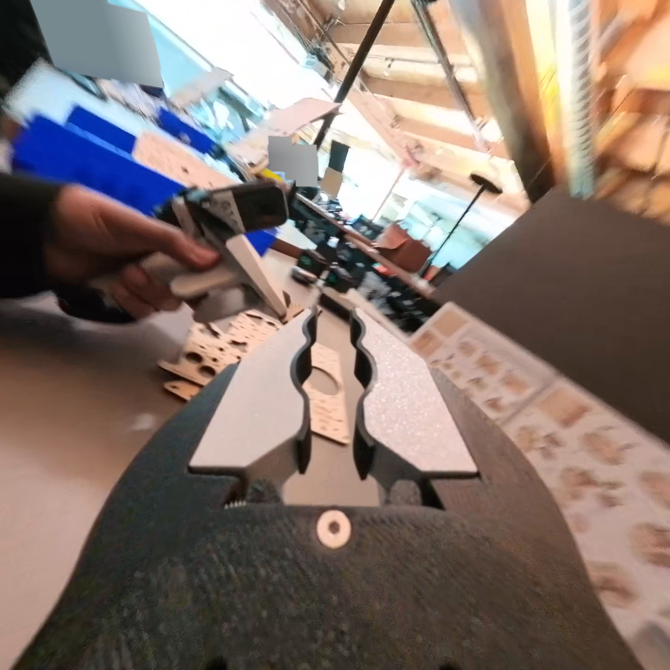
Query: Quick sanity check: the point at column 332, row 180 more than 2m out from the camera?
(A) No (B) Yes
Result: (B)
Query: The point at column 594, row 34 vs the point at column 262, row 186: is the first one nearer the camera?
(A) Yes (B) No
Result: (B)
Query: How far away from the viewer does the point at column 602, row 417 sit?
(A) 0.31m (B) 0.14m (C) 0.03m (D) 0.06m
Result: (A)
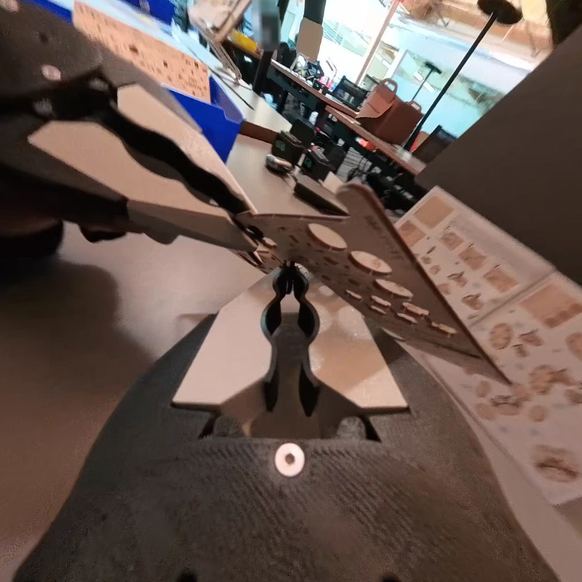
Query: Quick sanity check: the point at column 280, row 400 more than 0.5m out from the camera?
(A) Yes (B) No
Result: (B)
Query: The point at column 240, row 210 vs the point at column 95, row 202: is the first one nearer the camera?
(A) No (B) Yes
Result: (A)
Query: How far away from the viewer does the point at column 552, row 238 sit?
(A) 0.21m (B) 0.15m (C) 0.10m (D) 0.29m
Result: (D)
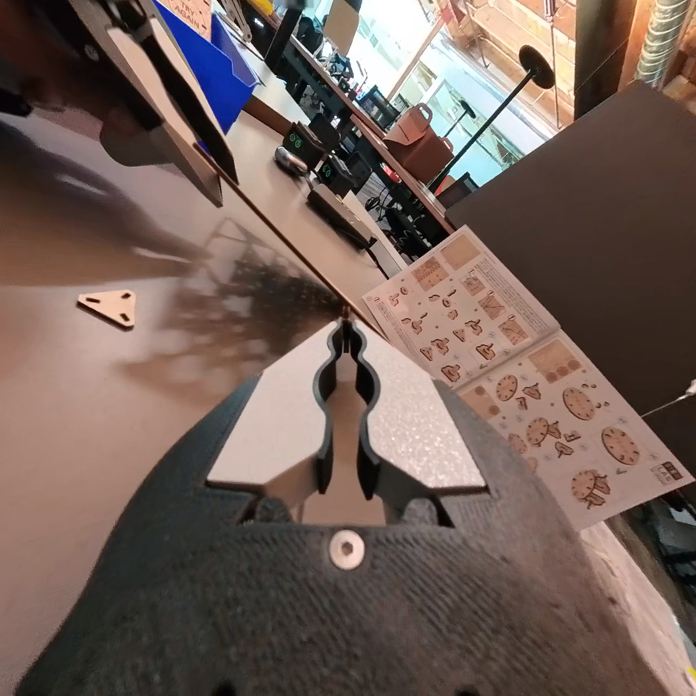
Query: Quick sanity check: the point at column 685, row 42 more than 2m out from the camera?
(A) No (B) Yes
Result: (B)
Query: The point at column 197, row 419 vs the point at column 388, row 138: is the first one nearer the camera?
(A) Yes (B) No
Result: (A)
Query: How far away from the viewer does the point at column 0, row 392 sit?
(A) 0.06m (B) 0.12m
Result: (B)
